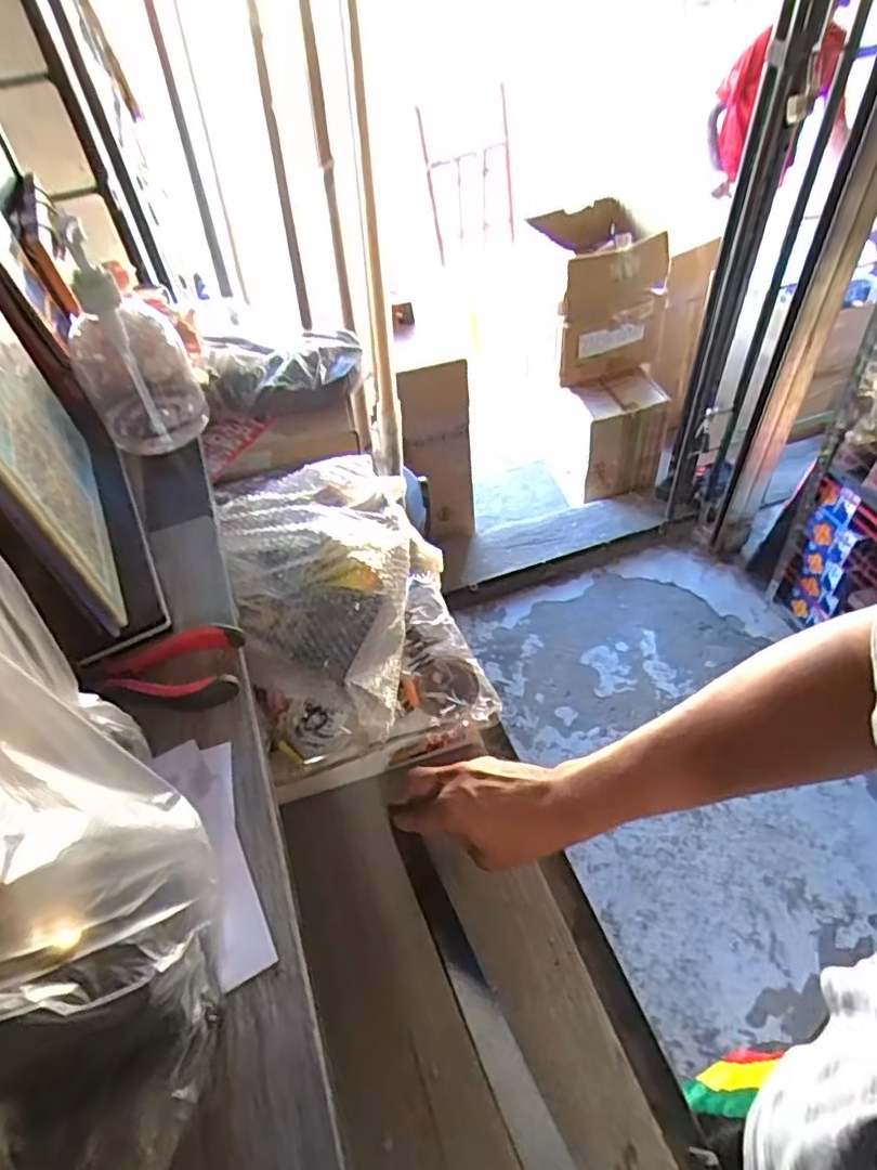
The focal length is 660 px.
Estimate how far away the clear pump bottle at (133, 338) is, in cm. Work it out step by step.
Edges: (60, 218), (176, 451)
Real span ~ 20.3 cm
Apparent span = sqrt((176 - 60)**2 + (451 - 218)**2) = 260 px
Depth = focal length * real span / apparent span = 660 * 20.3 / 260 = 51.5 cm
